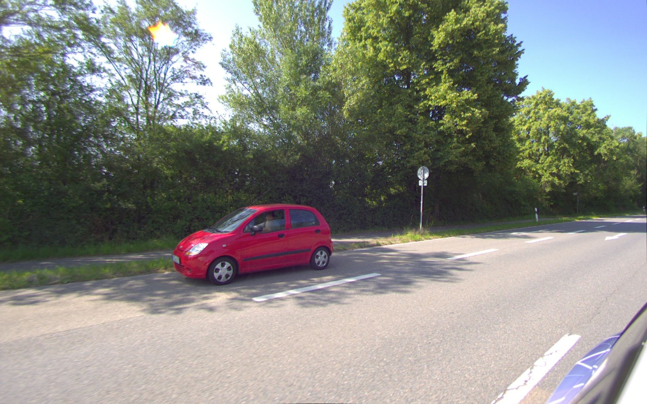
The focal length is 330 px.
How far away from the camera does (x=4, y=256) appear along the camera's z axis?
9050 millimetres

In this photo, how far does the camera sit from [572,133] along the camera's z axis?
121 feet

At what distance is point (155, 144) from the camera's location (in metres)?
12.7

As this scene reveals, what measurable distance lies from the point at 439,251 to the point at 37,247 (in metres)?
12.0

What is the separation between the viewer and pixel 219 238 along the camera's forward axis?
645cm

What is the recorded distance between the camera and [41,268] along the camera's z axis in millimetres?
7844

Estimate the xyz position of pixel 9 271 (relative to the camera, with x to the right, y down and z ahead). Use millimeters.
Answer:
(-6549, 1492, 7070)

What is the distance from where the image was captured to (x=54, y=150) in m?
11.9

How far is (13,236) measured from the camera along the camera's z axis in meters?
9.60

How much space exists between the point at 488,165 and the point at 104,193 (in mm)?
20376

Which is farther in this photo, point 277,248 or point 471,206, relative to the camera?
point 471,206

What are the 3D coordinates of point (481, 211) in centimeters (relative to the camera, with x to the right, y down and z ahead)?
(1341, 110, 2774)

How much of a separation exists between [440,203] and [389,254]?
15.7 metres

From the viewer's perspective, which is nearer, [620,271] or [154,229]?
[620,271]

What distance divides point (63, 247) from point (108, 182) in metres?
3.14

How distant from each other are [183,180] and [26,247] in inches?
205

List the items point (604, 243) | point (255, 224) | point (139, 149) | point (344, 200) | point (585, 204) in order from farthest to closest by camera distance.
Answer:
point (585, 204) > point (344, 200) > point (139, 149) > point (604, 243) > point (255, 224)

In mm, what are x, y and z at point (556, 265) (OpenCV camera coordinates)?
(5669, 1543, 7987)

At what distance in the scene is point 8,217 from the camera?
971 cm

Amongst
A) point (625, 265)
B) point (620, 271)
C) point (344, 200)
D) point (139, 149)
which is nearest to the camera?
point (620, 271)

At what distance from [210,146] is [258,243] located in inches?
323

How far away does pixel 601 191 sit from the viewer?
5052 centimetres

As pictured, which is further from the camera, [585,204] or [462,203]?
[585,204]
